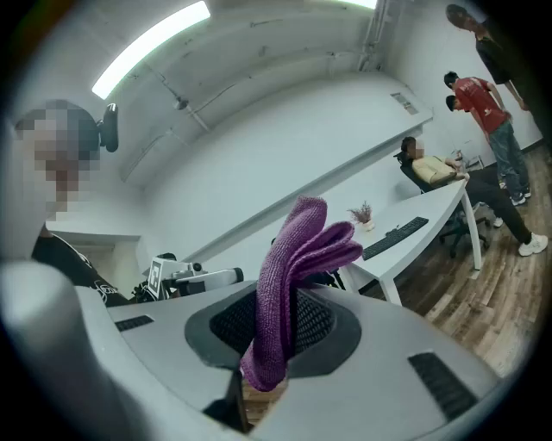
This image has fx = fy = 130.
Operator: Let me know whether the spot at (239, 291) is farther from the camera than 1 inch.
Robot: Yes.
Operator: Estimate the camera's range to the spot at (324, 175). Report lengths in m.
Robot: Somewhere near 1.415 metres.
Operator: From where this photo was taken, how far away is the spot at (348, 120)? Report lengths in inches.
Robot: The depth is 56.1 inches.
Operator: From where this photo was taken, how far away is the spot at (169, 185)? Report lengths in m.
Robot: Looks like 1.698 metres.
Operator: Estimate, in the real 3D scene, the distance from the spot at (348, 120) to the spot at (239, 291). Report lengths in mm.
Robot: 2218 millimetres or so.
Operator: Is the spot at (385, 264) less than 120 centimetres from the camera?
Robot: Yes.
